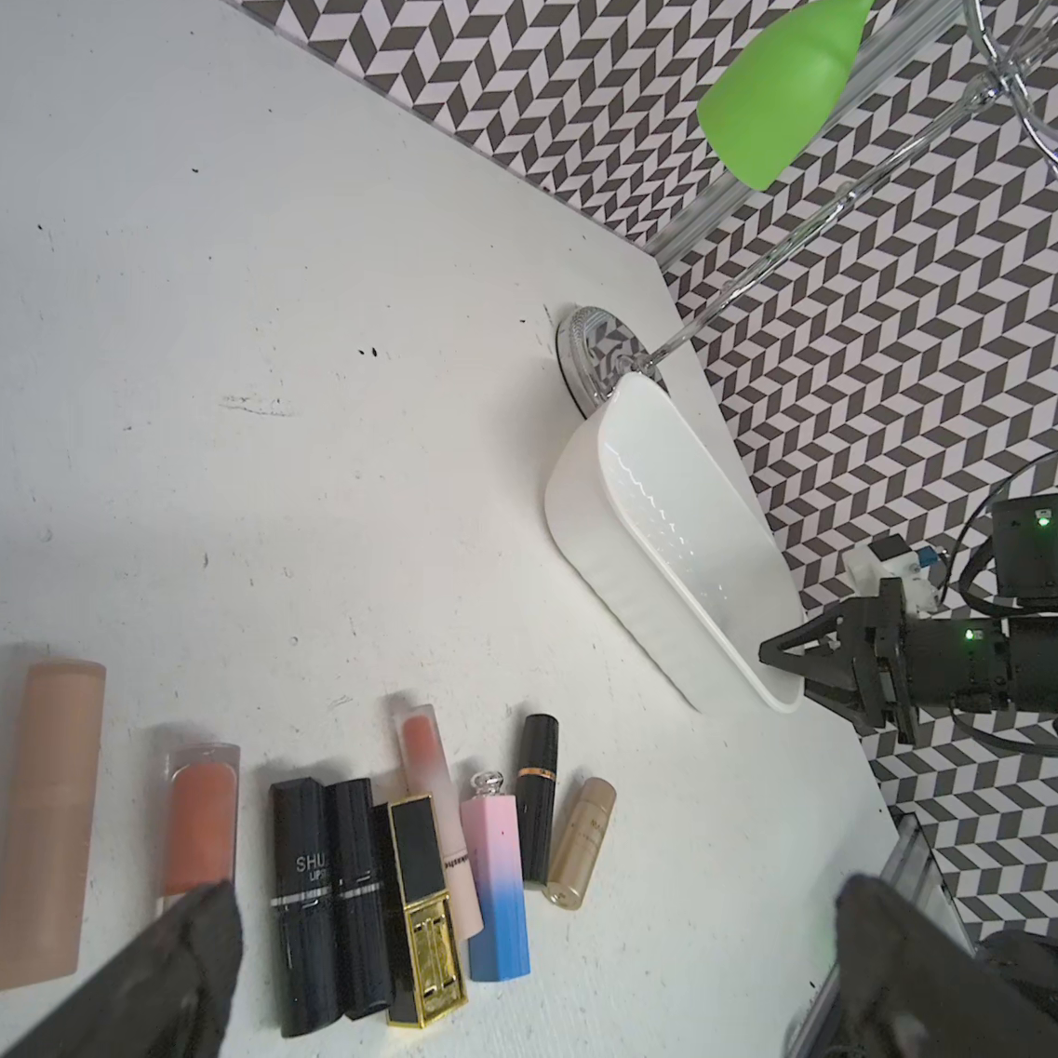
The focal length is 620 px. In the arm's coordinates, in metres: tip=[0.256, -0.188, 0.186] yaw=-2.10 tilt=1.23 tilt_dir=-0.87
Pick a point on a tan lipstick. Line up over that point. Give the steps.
Tan lipstick: pixel (49, 812)
Going straight down, the gripper lands at: (142, 965)
Gap right in the image ≈ -0.042 m
Gap up in the image ≈ 0.034 m
Image right, in the arm's axes = (cos(yaw), sin(yaw)) = (cos(-2.10), sin(-2.10)) = (-0.505, -0.863)
Image up, in the arm's axes = (-sin(yaw), cos(yaw)) = (0.863, -0.505)
Move = gap right × image right + gap up × image up = -0.042 × (-0.505, -0.863) + 0.034 × (0.863, -0.505) = (0.051, 0.019) m
Target = tip + move = (0.256, -0.188) + (0.051, 0.019) = (0.307, -0.169) m
Length of the move = √(0.051² + 0.019²) = 0.054 m
Lined up before the move (within 0.02 m)? 0.054 ≥ 0.02, so no
